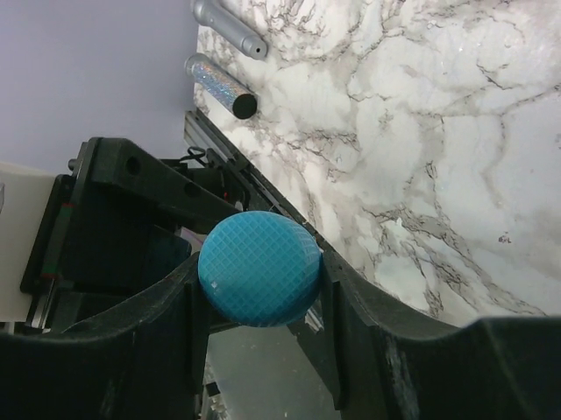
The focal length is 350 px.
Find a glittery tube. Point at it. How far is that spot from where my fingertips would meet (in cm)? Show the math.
Where the fingertips would meet: at (268, 257), depth: about 14.9 cm
Glittery tube: at (219, 83), depth: about 51.8 cm
Ahead = object depth - fingertip depth = 51.8 - 14.9 = 36.9 cm
Right of the fingertips: about -8.9 cm
Down from the fingertips: about -21.4 cm
Straight-line distance = sqrt(ahead^2 + right^2 + down^2) = sqrt(36.9^2 + (-8.9)^2 + (-21.4)^2) = 43.6 cm
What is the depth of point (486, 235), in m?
0.220
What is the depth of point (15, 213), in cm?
12.5
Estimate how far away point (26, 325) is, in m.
0.130
